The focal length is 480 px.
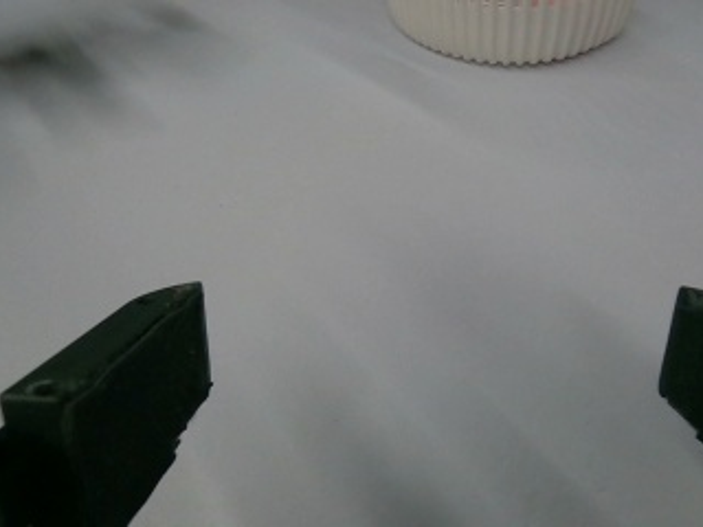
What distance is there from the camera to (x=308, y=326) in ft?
0.538

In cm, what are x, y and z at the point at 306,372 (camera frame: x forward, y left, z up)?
(15.3, 1.4, -3.4)

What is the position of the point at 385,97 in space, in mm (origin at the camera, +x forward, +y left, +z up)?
(249, -18, 87)

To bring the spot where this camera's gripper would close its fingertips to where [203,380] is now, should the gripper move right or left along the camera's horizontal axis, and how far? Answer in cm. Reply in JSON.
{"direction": "left", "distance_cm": 4.4}

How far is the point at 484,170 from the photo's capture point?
199 millimetres

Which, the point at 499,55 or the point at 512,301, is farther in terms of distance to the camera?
the point at 499,55

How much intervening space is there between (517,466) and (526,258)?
0.073 m

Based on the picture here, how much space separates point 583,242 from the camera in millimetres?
166

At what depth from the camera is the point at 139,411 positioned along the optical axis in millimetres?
71

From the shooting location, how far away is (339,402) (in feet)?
0.472

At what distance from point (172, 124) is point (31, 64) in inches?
6.37

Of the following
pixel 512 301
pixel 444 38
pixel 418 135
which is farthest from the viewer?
pixel 444 38

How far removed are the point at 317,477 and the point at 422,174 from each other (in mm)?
128

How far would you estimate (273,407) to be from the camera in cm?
14.7

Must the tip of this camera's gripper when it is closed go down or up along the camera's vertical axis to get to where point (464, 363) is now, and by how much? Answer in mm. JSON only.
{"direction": "down", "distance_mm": 24}

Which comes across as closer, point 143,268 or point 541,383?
point 541,383

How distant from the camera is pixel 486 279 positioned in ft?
0.533

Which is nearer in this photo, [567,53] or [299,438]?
[299,438]

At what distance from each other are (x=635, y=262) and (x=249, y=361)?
0.441 ft

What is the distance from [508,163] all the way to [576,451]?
0.121 meters

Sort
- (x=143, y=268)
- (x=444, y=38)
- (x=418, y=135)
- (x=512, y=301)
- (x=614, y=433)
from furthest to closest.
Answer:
(x=444, y=38)
(x=418, y=135)
(x=143, y=268)
(x=512, y=301)
(x=614, y=433)

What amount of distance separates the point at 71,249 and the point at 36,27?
290mm

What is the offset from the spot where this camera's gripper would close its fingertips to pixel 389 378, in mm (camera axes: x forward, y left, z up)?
(34, 5, -29)

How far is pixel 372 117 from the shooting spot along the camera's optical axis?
23.9cm

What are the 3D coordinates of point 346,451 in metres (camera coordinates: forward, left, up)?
(0.134, 0.001, -0.053)

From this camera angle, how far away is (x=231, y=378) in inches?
6.15

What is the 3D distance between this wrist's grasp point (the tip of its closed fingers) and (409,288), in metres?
0.055
